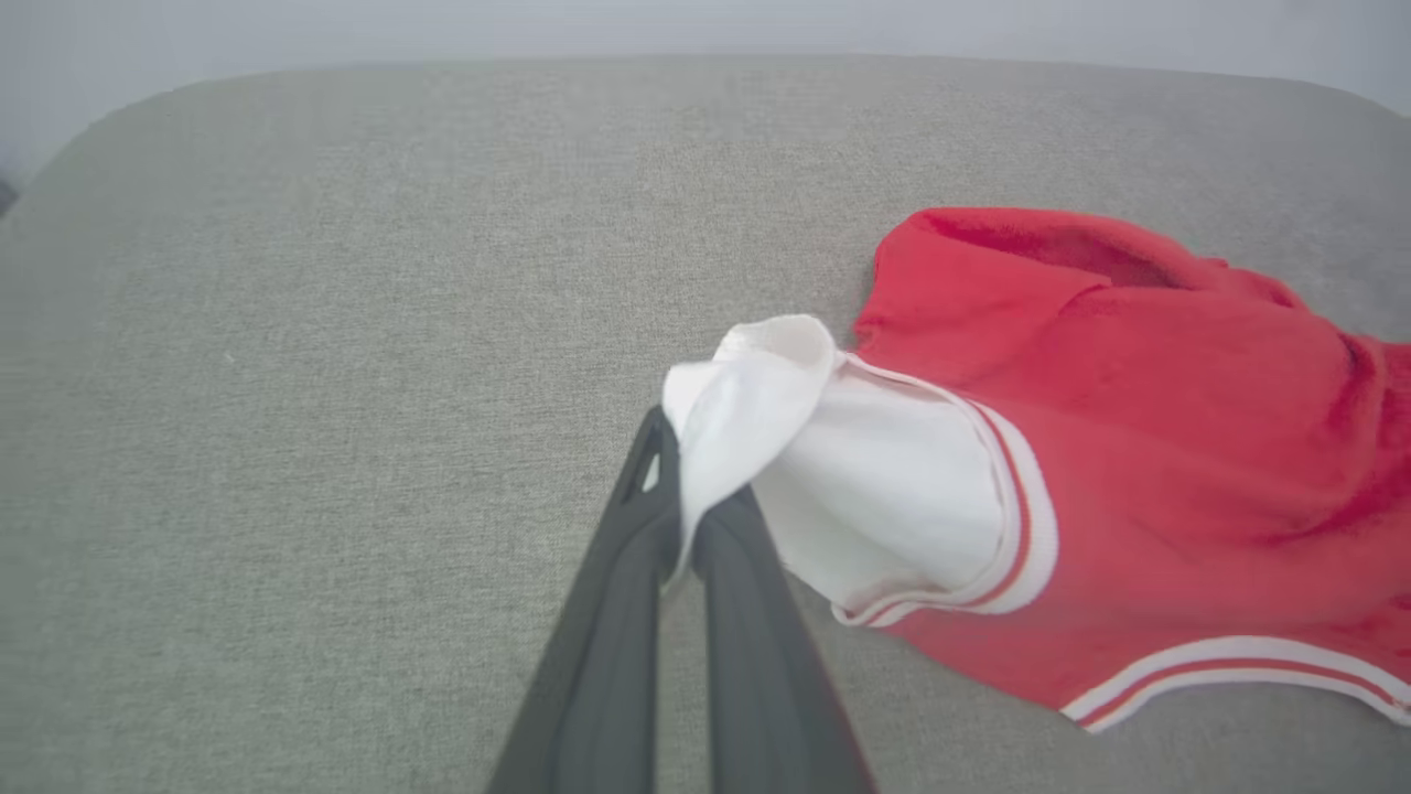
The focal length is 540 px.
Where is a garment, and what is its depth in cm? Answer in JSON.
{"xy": [1217, 525], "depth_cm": 14.3}
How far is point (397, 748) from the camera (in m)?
0.158
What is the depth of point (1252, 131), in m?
0.366
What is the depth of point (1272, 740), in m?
0.174
